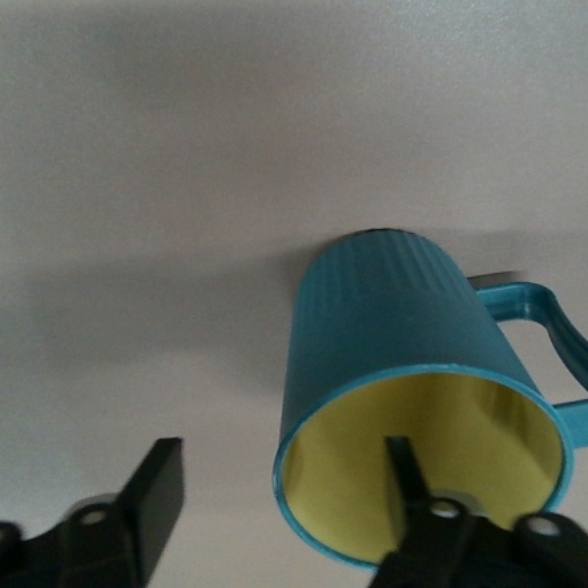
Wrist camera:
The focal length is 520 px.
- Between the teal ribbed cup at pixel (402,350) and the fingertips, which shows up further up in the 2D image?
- the teal ribbed cup at pixel (402,350)
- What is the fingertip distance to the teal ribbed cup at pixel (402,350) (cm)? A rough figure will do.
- approximately 6 centimeters
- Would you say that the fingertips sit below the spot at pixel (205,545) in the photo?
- no
